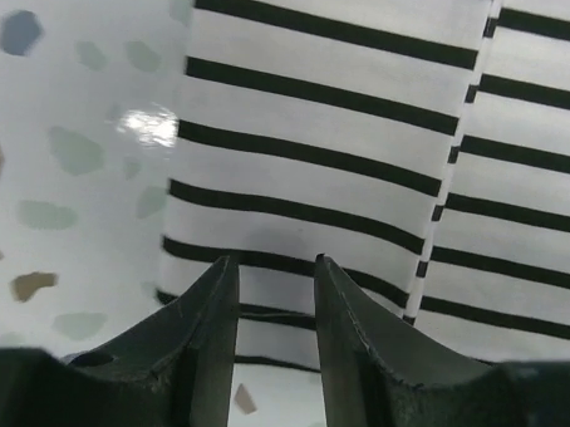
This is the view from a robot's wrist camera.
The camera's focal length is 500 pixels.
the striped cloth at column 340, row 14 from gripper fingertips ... 3 in
